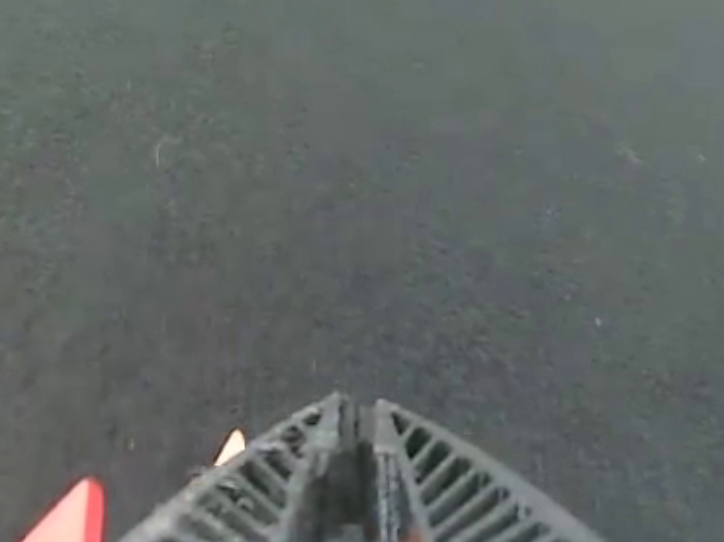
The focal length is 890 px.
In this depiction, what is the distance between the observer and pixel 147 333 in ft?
0.747

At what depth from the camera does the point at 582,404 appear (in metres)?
0.228

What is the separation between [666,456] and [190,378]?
0.120 metres

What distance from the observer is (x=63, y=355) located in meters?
0.222

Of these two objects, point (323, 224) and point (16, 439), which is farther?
point (323, 224)

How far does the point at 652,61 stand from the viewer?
32.2 centimetres

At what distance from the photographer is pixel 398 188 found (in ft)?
0.879

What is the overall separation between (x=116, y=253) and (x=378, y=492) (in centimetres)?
14.5

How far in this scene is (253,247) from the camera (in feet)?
0.814

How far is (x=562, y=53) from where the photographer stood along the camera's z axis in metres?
0.318

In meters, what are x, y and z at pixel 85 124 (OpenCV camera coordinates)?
(-0.082, -0.044, 0.270)

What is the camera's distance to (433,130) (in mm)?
286

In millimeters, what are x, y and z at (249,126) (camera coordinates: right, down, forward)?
(-35, -45, 277)

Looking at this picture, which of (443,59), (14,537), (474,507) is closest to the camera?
(474,507)

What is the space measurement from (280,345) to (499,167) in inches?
3.77

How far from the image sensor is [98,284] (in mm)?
236

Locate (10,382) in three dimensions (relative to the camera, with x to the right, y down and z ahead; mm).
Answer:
(-82, 26, 216)

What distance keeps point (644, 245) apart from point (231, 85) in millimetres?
139

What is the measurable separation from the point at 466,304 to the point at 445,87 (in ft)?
0.298

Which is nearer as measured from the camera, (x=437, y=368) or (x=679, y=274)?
(x=437, y=368)

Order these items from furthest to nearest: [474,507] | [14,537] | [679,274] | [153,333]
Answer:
[679,274] > [153,333] > [14,537] > [474,507]

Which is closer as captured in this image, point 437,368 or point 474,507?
point 474,507

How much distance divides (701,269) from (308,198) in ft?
0.392
